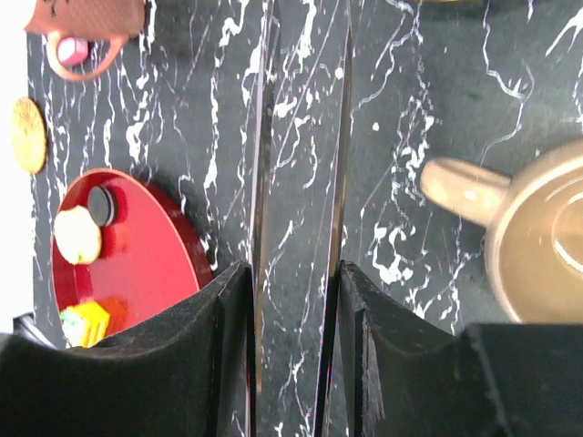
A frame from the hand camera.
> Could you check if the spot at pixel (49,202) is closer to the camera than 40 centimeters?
no
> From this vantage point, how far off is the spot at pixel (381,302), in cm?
around 9.8 centimeters
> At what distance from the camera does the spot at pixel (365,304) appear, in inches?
around 3.8 inches
